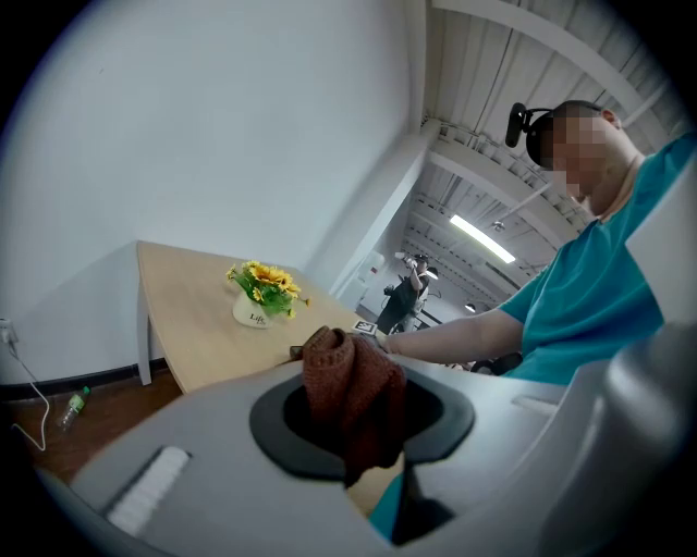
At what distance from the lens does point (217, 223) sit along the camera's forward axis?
1.797 ft

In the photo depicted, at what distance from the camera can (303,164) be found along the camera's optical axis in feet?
2.44

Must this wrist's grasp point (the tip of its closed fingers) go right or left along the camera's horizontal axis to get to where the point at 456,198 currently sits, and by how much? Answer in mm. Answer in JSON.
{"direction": "right", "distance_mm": 1867}

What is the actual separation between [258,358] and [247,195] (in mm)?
648

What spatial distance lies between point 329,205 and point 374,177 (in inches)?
25.83

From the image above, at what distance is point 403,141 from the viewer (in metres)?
1.42

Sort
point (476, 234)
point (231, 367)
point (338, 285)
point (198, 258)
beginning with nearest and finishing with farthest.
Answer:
point (231, 367), point (198, 258), point (338, 285), point (476, 234)

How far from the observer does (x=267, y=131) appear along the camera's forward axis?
481 millimetres

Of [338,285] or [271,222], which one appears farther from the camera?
[338,285]

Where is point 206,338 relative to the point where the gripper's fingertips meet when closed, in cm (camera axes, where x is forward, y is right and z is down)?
(16.3, -32.2, 8.4)

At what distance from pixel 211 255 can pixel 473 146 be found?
2.64 m

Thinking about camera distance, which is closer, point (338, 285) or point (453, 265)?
point (338, 285)

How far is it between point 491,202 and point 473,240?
4.591 ft

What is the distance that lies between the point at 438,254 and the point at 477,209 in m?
2.21

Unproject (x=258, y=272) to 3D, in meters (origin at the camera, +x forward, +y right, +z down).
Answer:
(0.402, -0.248, -0.008)

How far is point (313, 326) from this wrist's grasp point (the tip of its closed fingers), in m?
0.55

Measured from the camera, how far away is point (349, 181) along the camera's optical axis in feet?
3.87

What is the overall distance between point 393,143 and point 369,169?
43.7 centimetres

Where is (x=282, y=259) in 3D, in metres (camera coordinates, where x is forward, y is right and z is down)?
(1.070, -0.475, -0.109)

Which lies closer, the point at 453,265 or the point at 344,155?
the point at 344,155

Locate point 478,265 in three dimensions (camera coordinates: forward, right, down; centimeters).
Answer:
(371.8, 332.1, -24.9)

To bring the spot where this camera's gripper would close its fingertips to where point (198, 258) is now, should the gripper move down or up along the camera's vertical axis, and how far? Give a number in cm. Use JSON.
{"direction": "up", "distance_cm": 11.7}

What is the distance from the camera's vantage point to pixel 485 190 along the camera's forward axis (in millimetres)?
1537

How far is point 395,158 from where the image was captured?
1.43m

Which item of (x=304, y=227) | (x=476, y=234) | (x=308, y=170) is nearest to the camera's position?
(x=308, y=170)

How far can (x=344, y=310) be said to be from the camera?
40.96 inches

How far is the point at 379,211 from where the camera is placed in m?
1.45
